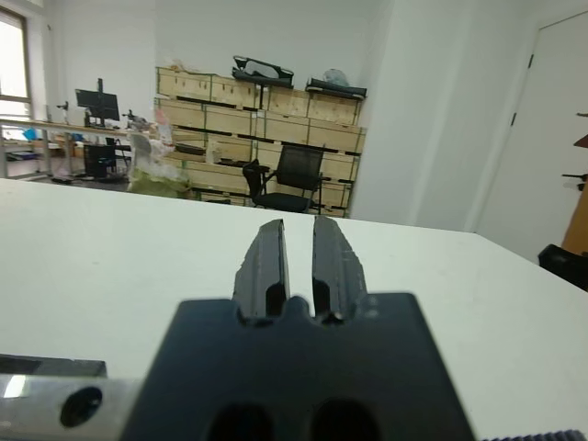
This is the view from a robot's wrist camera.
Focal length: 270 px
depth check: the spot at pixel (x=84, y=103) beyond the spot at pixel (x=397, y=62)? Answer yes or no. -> Yes
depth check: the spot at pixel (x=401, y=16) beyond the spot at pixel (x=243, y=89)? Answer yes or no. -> No
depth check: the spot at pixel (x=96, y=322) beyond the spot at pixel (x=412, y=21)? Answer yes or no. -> No
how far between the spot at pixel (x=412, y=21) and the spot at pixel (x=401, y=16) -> 0.3 ft
